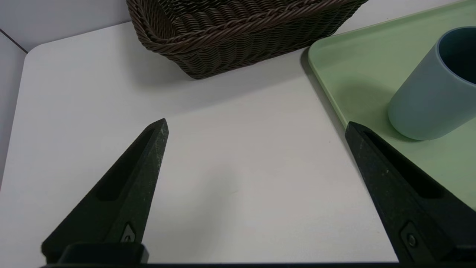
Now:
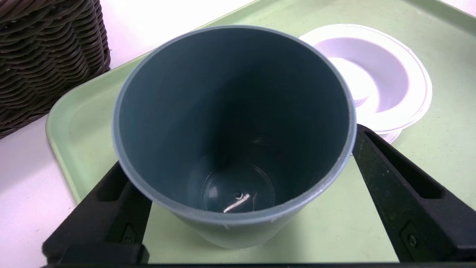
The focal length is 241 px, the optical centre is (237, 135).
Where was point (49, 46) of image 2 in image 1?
[342, 14]
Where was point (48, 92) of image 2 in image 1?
[311, 37]
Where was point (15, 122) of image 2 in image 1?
[289, 49]
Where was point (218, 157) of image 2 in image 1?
hidden
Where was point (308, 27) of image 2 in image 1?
out of view
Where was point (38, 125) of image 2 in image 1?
[294, 54]
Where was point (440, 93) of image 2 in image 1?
out of view
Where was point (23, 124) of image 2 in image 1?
[289, 51]
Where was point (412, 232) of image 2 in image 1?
on the gripper
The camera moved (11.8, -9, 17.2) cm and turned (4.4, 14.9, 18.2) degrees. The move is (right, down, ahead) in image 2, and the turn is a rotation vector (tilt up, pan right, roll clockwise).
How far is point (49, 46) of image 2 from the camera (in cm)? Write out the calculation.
Same point in image 1: (342, 14)
Lens distortion: small
With the camera's turn undone = (342, 14) rotated by (-4.4, -14.9, -18.2) degrees = (237, 27)
Shift in x = 237 − 49 = 188 px
Pixels from centre = 237 − 237 = 0 px
Depth = (focal length × move right − pixels from centre × move ahead) ÷ shift = (241 × 11.8 − 0 × 17.2) ÷ 188 = (2843.8 − 0) ÷ 188 = 2843.8 ÷ 188 = 15.1 cm
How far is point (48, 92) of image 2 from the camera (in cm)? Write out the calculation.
Same point in image 1: (311, 37)
Lens distortion: small
With the camera's turn undone = (311, 37) rotated by (-4.4, -14.9, -18.2) degrees = (217, 53)
Shift in x = 217 − 48 = 169 px
Pixels from centre = 217 − 237 = -20 px
Depth = (focal length × move right − pixels from centre × move ahead) ÷ shift = (241 × 11.8 − (-20) × 17.2) ÷ 169 = (2843.8 − (-344)) ÷ 169 = 3187.8 ÷ 169 = 18.9 cm
